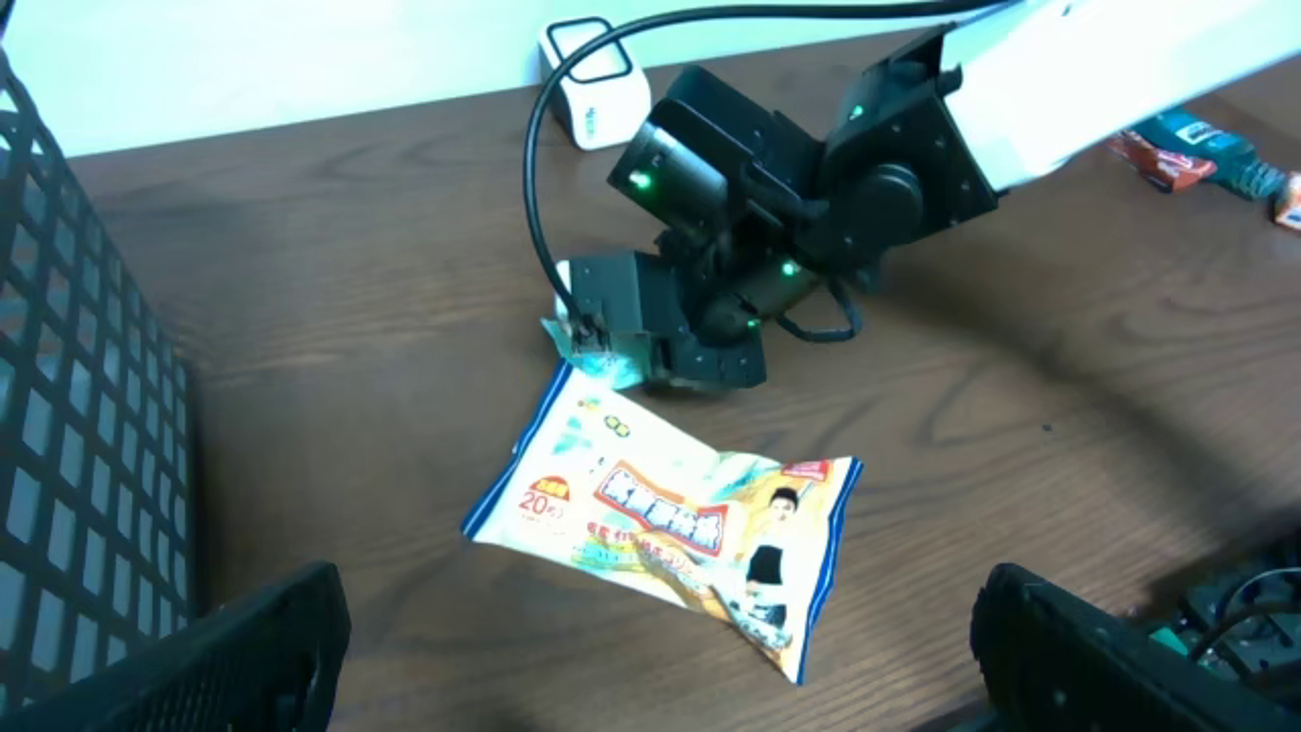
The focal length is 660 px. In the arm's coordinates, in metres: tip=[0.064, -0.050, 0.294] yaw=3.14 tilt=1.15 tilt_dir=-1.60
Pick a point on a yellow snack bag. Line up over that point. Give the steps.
Yellow snack bag: at (702, 525)
Spot straight below the gripper: below the image
Offset right in the image ≈ 0.047 m
Offset up in the image ≈ 0.154 m
Image right, in the arm's axes = (cos(yaw), sin(yaw)) = (cos(3.14), sin(3.14)) = (-1.000, 0.002)
Image up, in the arm's axes = (-sin(yaw), cos(yaw)) = (-0.002, -1.000)
Move = offset right · image right + offset up · image up = 0.047 · (-1.000, 0.002) + 0.154 · (-0.002, -1.000) = (-0.047, -0.154) m
New position = tip + move = (0.064, -0.050) + (-0.047, -0.154) = (0.017, -0.204) m
Distance to move = √((-0.047)² + (-0.154)²) = 0.161 m
Already lined up (within 0.02 m)? 0.161 ≥ 0.02, so no
